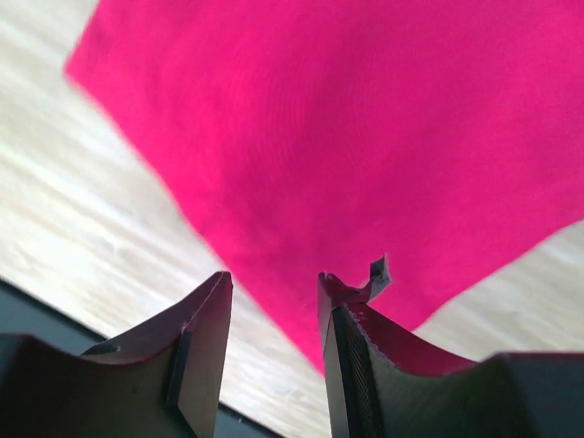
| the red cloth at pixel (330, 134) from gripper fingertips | 65 millimetres. |
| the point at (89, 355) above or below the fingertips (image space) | Below. |
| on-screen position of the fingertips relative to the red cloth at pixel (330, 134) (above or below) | Below. |
